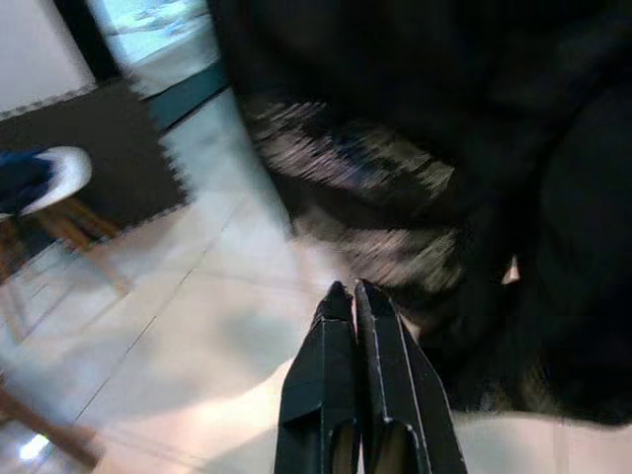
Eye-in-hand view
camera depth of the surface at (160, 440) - 90.5 cm
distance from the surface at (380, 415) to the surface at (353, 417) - 0.5 cm
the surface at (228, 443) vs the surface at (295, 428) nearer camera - the surface at (295, 428)
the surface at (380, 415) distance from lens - 6.7 cm
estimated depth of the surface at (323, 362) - 7.1 cm
